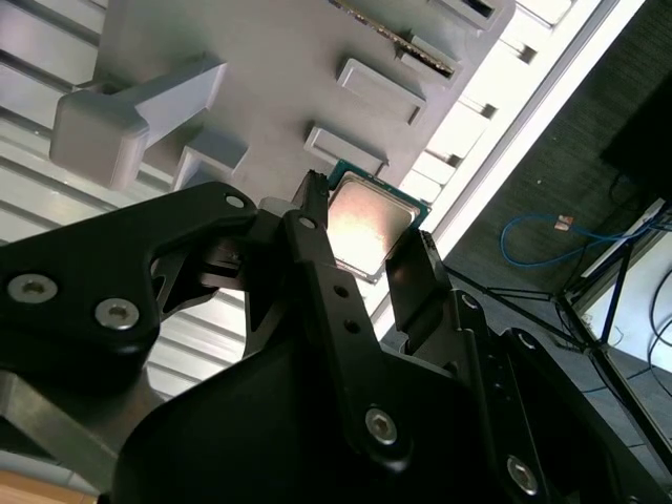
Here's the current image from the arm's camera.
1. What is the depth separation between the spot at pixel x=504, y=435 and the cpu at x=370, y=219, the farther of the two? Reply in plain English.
My estimate is 7.4 centimeters.
